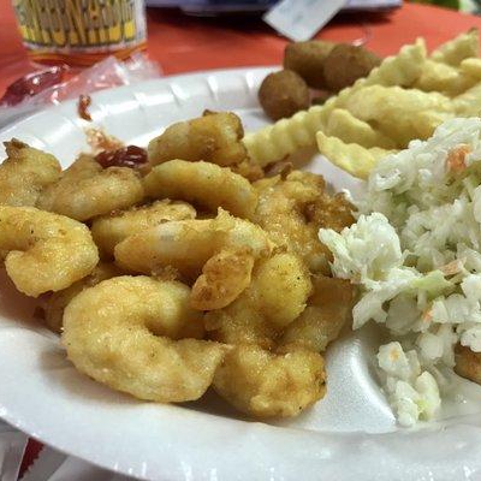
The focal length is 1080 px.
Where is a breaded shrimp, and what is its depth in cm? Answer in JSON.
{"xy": [141, 339], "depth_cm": 31.6}
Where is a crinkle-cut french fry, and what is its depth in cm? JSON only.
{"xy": [318, 116], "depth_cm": 45.4}
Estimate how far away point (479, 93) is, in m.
0.446
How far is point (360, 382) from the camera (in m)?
0.344
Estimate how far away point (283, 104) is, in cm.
50.0
